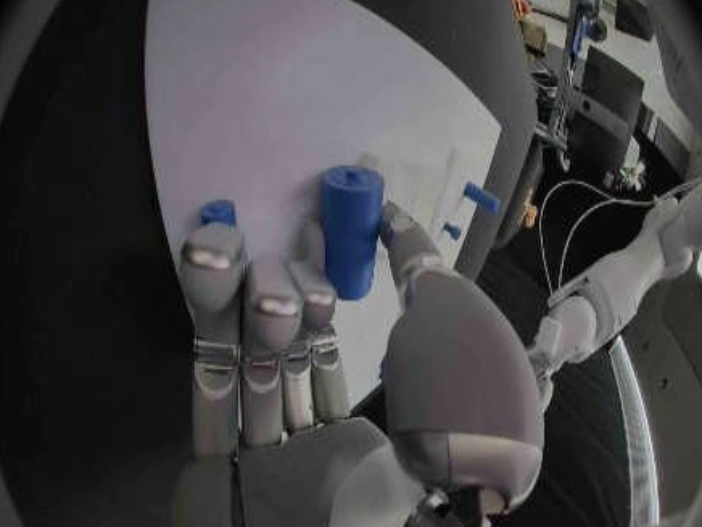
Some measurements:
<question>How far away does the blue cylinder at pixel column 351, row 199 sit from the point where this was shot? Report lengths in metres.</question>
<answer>0.099m</answer>
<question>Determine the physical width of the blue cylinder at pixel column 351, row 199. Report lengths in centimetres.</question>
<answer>2.8cm</answer>
